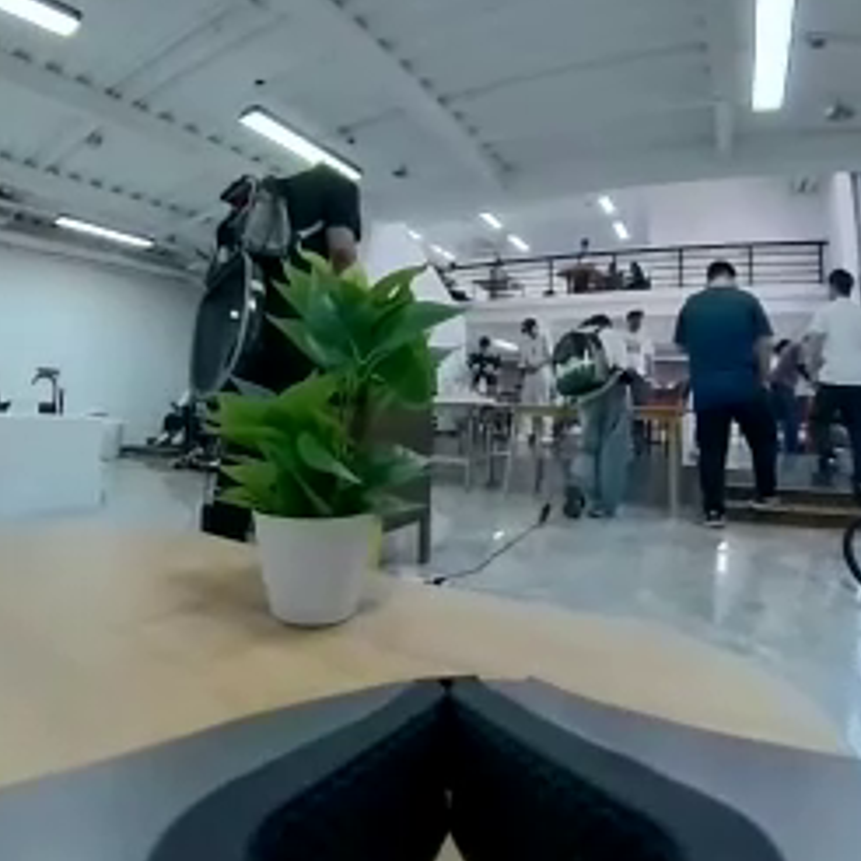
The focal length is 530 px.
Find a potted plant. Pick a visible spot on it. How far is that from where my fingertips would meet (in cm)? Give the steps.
Where the fingertips would meet: at (478, 665), depth ≈ 11.0 cm
Potted plant: at (309, 470), depth ≈ 40.7 cm
Forward = object depth - fingertip depth = 40.7 - 11.0 = 29.7 cm
Right of the fingertips ≈ -11.2 cm
Down from the fingertips ≈ -1.6 cm
Straight-line distance = √(forward² + right² + down²) = √(29.7² + (-11.2)² + (-1.6)²) = 31.8 cm
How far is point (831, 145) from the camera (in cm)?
314.2
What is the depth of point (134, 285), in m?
4.884
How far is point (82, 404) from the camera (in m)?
4.609
